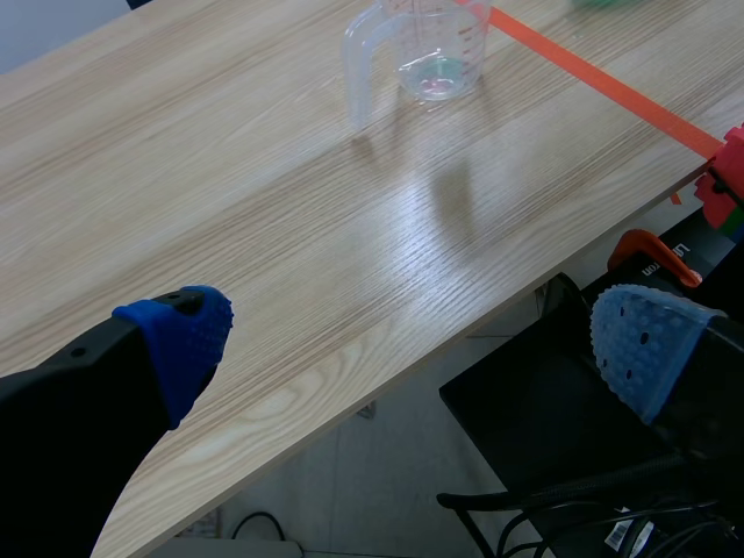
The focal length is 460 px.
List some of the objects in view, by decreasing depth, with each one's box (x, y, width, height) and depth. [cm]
red plastic part: [607, 229, 95, 59]; 53.7 cm
green object: [419, 57, 44, 23]; 36.3 cm
clear plastic measuring cup: [343, 0, 146, 129]; 34.3 cm

